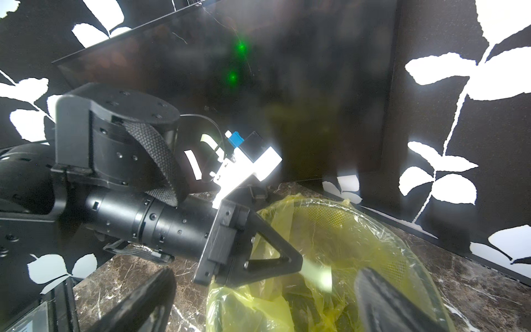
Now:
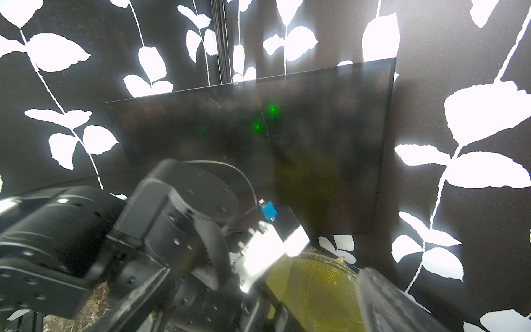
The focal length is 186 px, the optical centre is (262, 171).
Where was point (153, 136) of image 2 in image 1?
hidden
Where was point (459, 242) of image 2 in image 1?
[475, 165]
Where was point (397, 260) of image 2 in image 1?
[405, 193]
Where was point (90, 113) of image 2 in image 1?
[46, 80]
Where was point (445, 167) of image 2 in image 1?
[467, 78]
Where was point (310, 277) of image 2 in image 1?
[312, 221]
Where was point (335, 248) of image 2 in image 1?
[340, 190]
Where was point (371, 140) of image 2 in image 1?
[376, 56]
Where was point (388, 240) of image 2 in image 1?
[395, 174]
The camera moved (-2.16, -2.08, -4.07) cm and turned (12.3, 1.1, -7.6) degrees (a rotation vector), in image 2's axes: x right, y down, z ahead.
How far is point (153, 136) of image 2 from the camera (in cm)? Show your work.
In image 1: hidden, so can't triangulate
Depth by eye ~ 45.0 cm
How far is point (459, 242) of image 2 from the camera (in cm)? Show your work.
In image 1: (475, 165)
Lens distortion: small
Without the rotation = (475, 165) rotated by (-12.3, -1.1, 7.6) degrees = (470, 234)
Parallax in x = 470 - 459 = 11 px
Pixels from centre = 470 - 262 = 208 px
Depth = (focal length * move right - pixels from centre * move ahead) / parallax = (186 * (-2.16) - 208 * (-4.07)) / 11 = (-401.76 - (-846.56)) / 11 = 444.8 / 11 = 40.4 cm
